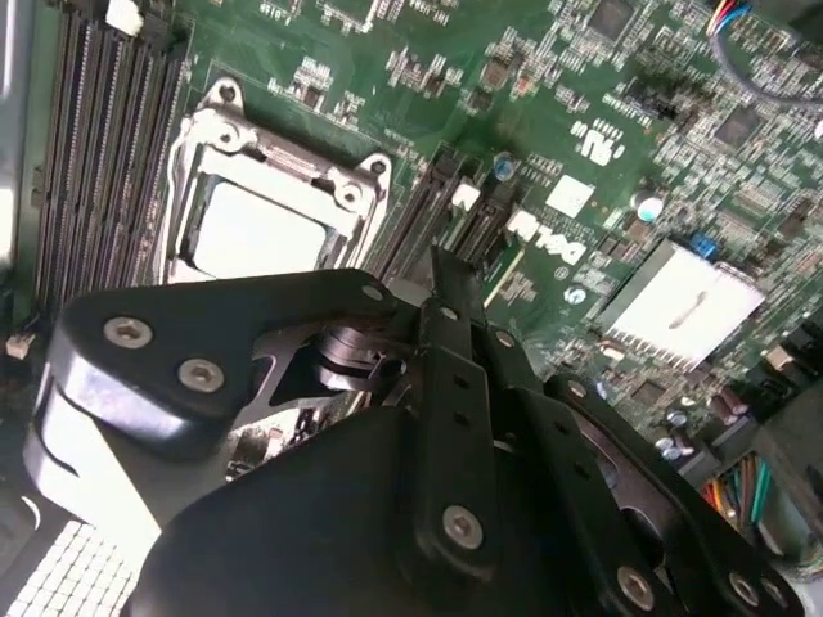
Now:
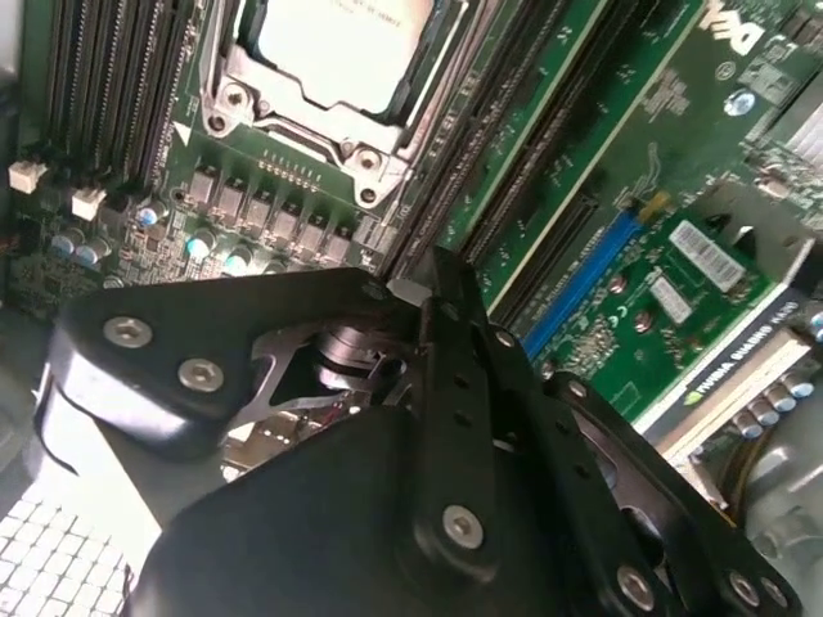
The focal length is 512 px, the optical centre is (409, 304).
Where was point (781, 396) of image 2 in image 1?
hidden
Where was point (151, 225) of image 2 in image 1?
hidden
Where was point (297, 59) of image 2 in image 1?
[225, 269]
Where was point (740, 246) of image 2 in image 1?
hidden
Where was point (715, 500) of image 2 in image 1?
hidden
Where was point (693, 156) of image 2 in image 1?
[546, 328]
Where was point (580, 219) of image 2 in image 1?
hidden
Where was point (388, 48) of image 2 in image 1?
[294, 262]
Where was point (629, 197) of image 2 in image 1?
hidden
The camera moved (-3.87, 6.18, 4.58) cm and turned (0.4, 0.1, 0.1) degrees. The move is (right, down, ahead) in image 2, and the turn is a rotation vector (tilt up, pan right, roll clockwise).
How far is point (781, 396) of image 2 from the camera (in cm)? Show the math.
In image 1: hidden, so can't triangulate
Estimated depth ≈ 21.4 cm
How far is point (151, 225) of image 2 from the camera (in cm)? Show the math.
In image 1: hidden, so can't triangulate
Estimated depth ≈ 18.9 cm
